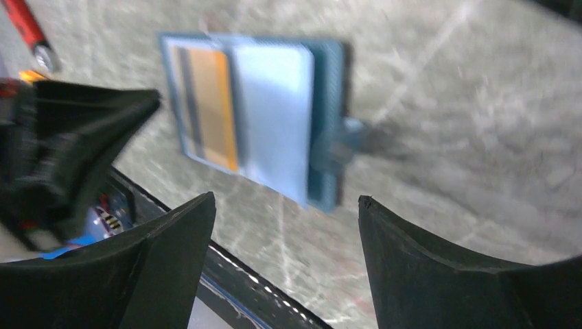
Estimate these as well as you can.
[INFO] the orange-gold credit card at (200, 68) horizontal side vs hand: left
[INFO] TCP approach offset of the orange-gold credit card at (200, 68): 9.6 cm
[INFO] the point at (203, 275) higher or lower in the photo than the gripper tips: lower
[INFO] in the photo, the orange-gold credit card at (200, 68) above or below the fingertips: above
